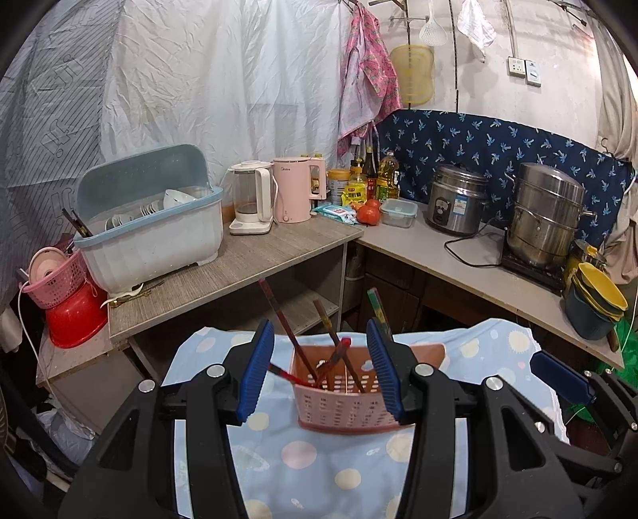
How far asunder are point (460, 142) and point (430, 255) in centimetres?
65.9

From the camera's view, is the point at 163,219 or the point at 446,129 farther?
the point at 446,129

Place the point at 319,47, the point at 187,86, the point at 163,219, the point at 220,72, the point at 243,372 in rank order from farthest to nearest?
the point at 319,47
the point at 220,72
the point at 187,86
the point at 163,219
the point at 243,372

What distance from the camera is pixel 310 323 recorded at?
0.921 meters

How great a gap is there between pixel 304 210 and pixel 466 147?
83.1 centimetres

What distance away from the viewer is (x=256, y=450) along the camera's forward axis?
267 millimetres

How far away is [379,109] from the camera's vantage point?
42.97 inches

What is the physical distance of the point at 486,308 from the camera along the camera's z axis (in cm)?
62.3

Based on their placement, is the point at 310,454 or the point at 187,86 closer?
the point at 310,454

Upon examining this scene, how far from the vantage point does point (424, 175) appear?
1.184 meters

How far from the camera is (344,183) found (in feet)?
3.383

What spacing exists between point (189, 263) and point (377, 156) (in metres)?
0.958

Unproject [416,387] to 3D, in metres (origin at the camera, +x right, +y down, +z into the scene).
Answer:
(0.033, 0.043, 0.071)

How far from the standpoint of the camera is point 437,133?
100.5 centimetres

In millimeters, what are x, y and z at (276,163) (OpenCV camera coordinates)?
(-146, -330, 795)

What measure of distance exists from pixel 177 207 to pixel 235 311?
570 mm

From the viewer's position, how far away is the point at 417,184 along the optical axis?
1.242 m

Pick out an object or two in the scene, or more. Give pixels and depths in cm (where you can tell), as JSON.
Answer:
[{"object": "covered dish rack", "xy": [151, 231], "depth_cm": 45.1}, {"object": "blue spotted cloth", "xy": [319, 463], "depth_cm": 25.5}, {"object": "rice cooker", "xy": [457, 199], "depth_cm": 80.5}, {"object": "pink slotted utensil basket", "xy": [342, 399], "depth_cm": 23.3}, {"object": "red basin", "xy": [73, 315]}, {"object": "steel steamer", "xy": [546, 215]}]
